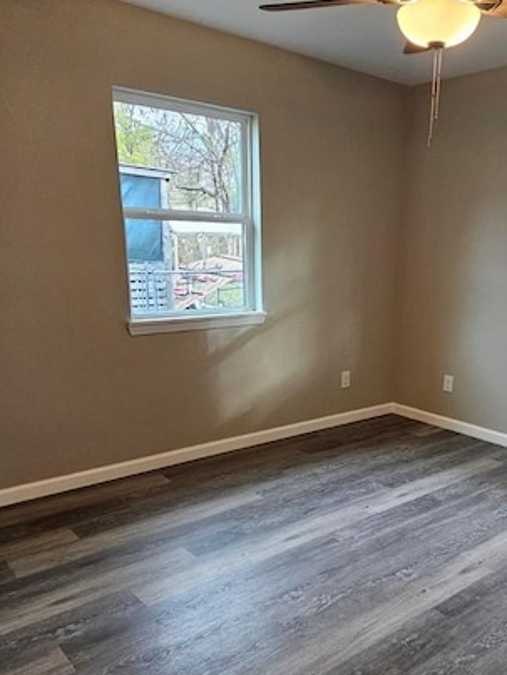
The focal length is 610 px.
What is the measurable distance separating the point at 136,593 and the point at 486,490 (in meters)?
1.95

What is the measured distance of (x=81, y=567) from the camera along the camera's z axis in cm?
261

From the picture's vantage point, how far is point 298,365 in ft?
13.9

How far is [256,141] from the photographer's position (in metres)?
3.88

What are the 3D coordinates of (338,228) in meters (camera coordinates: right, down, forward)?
(0.61, -0.72, 4.29)

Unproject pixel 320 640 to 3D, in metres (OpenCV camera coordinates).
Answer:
(0.23, 1.07, 1.99)

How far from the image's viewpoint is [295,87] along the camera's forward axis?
3985 millimetres

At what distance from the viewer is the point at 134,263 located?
359cm

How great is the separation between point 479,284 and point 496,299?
17 centimetres

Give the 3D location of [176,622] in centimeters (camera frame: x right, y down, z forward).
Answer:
(-28, 106, 217)

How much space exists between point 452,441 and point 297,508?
1508 millimetres

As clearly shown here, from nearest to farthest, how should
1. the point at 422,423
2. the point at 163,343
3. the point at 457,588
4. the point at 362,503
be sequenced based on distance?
1. the point at 457,588
2. the point at 362,503
3. the point at 163,343
4. the point at 422,423

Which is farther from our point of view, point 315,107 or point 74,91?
point 315,107

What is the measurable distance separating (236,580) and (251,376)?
1.77 meters

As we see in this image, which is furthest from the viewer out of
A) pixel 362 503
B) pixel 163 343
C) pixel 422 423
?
pixel 422 423

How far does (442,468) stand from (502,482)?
383mm

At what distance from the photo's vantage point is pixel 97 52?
10.9ft

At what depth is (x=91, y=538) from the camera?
2861 mm

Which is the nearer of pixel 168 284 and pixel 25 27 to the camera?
pixel 25 27

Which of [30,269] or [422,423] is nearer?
[30,269]

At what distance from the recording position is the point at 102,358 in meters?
3.49

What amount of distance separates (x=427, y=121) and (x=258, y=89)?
127cm

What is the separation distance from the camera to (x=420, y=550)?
8.40 ft
